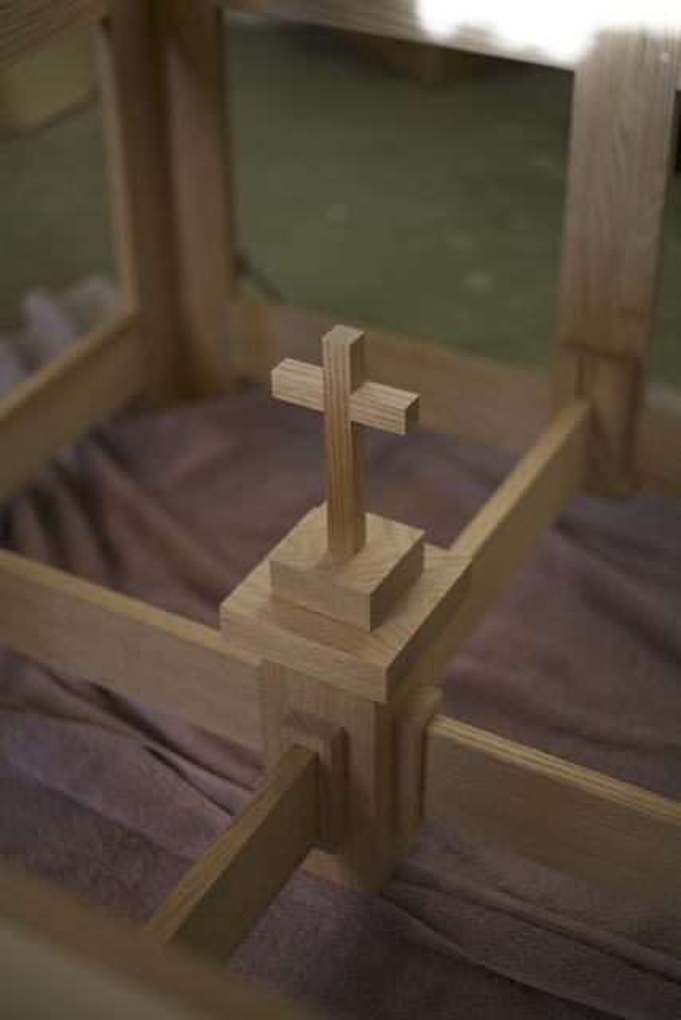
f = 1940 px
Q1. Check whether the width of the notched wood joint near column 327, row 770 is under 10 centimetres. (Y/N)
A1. Y

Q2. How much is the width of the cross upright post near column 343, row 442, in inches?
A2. roughly 0.9 inches

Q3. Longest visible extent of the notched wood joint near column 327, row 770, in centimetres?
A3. roughly 9.1 centimetres

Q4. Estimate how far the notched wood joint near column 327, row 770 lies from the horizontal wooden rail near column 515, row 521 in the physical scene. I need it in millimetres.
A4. roughly 318 millimetres

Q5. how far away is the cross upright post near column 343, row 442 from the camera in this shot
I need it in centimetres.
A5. roughly 115.8 centimetres

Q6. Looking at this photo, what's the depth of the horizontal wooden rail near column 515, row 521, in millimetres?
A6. roughly 1509 millimetres

